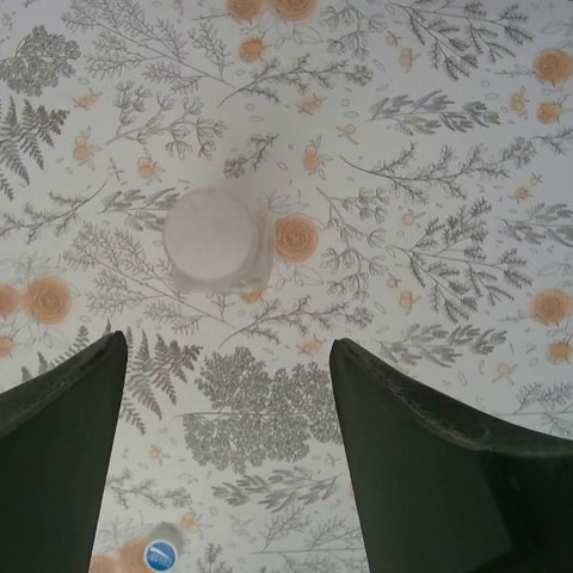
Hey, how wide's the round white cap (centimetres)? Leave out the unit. 3.8
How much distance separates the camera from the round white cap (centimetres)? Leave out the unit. 19.3
